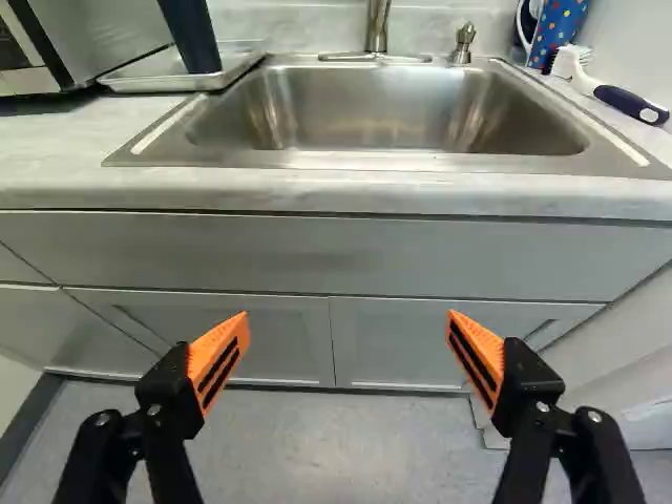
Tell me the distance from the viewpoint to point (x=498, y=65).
21.9 inches.

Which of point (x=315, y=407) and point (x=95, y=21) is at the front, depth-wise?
Point (x=95, y=21).

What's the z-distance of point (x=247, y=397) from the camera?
35.5 inches.

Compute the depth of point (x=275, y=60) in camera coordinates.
23.1 inches.

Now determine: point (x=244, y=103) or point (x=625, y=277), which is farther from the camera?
Point (x=244, y=103).

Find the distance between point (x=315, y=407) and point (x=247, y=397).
9.8 inches.

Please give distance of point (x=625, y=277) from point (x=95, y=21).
36.1 inches.

